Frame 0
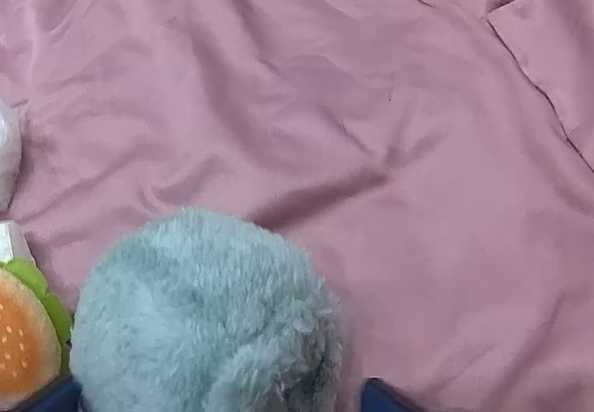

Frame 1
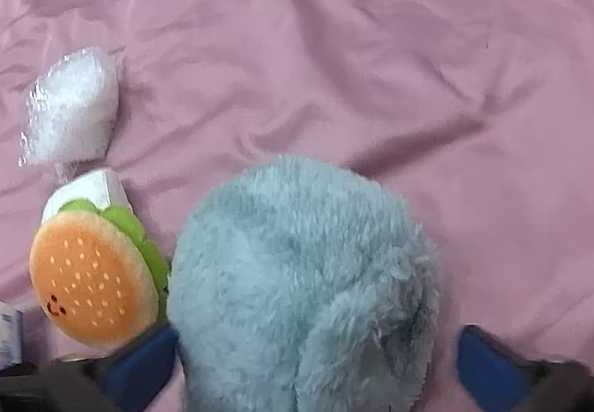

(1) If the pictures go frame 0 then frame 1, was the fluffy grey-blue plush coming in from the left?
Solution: yes
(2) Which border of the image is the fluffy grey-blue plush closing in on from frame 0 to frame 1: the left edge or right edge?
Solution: right edge
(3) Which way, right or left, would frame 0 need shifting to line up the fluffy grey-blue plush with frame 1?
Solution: right
